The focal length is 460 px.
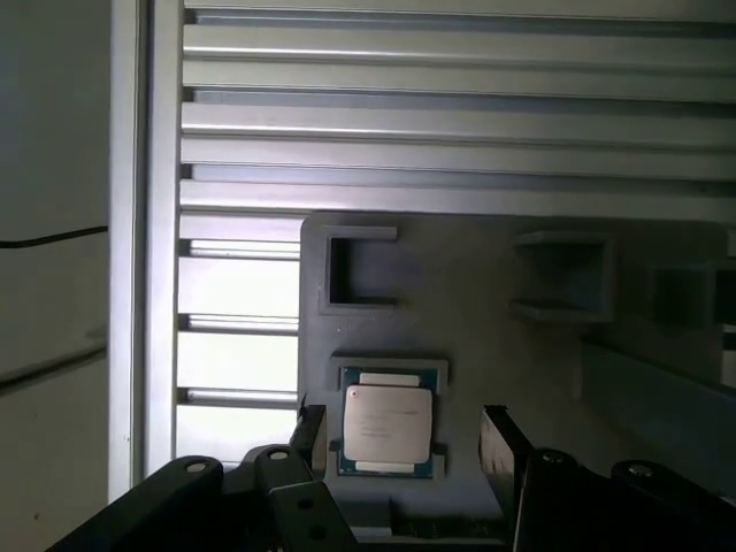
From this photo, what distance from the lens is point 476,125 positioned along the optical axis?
234 mm

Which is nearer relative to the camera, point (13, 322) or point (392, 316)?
point (392, 316)

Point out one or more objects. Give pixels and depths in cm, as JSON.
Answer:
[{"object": "cpu", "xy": [389, 423], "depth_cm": 22.0}]

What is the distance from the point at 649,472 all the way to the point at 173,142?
243 millimetres

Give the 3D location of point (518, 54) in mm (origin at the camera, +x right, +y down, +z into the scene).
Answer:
(77, -117, 232)

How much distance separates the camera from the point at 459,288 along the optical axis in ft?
0.760

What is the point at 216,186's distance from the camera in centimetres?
23.7

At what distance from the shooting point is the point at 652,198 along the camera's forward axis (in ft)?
0.764

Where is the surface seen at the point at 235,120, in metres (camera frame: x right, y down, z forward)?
(-0.070, -0.084, 0.236)

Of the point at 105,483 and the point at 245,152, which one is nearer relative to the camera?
the point at 245,152

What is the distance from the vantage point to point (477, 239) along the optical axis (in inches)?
9.10

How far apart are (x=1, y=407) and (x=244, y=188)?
4.136ft

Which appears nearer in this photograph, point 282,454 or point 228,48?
point 282,454

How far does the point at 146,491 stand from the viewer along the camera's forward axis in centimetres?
8.9

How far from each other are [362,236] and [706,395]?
0.133 m

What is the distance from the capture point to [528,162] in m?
0.234

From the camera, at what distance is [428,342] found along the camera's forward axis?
233 mm

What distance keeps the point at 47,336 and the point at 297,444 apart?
1246 millimetres
